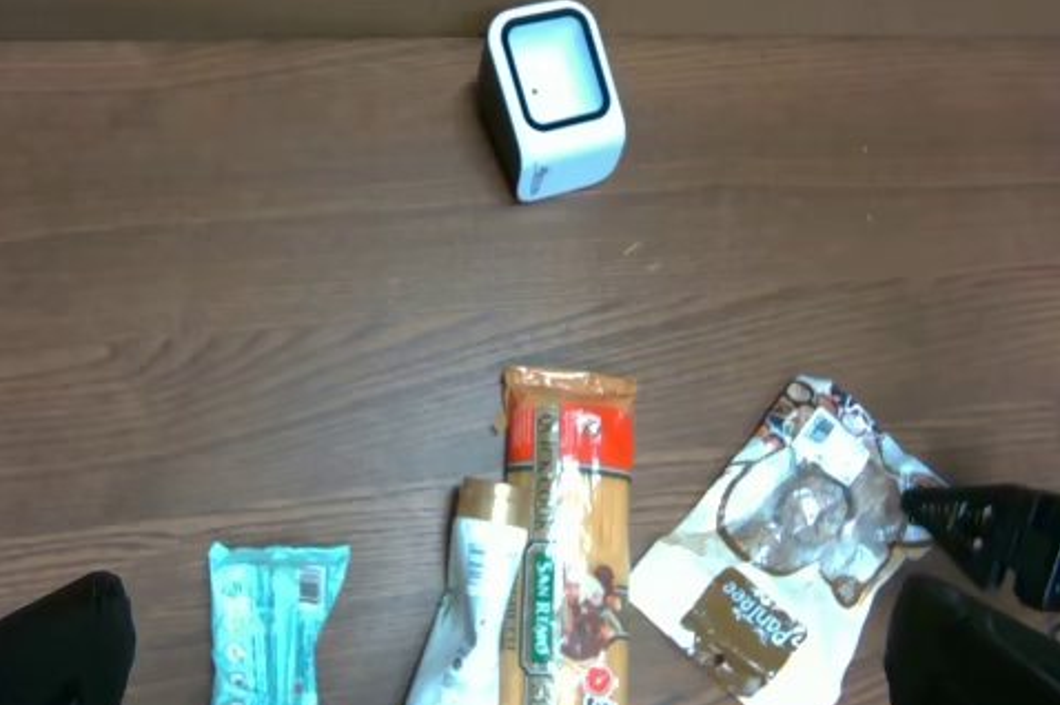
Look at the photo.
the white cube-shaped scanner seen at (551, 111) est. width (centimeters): 10.4
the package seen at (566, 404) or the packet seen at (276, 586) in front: packet
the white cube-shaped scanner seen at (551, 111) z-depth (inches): 20.9
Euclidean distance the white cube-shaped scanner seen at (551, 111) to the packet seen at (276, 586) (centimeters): 37.6
